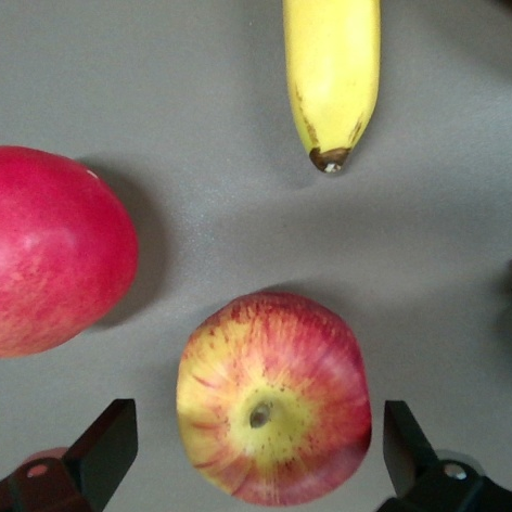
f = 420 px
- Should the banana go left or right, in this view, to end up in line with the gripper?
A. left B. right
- A.
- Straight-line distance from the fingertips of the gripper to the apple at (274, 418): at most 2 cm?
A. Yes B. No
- B.
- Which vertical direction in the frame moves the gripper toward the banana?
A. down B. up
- B.
